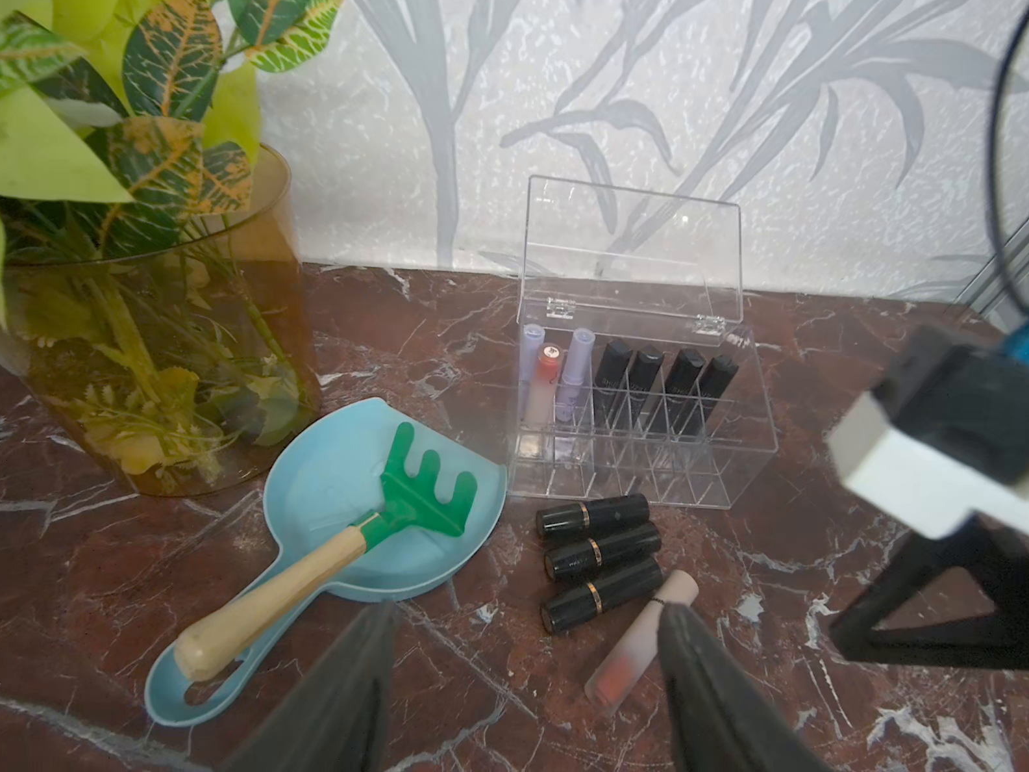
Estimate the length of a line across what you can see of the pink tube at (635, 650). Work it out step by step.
True size: about 9.1 cm
Endpoints: (596, 701), (693, 578)
Apparent size = sqrt((693 - 596)^2 + (701 - 578)^2) = 157 px
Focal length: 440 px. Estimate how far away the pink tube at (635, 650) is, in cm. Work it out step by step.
Depth = focal length * true size / apparent size = 440 * 9.1 / 157 = 25.5 cm
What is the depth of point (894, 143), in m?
0.529
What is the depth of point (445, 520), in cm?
28.6
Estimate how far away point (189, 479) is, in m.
0.278
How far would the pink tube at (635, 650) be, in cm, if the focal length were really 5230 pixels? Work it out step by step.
Depth = focal length * true size / apparent size = 5230 * 9.1 / 157 = 303.1 cm
